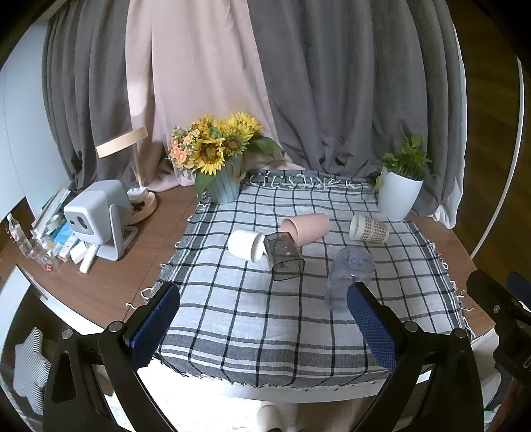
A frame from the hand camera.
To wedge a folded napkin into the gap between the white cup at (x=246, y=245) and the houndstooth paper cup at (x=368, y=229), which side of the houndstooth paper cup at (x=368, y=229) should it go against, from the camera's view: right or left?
left
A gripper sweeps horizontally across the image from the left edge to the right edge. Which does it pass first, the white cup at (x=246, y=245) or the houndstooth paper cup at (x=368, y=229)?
the white cup
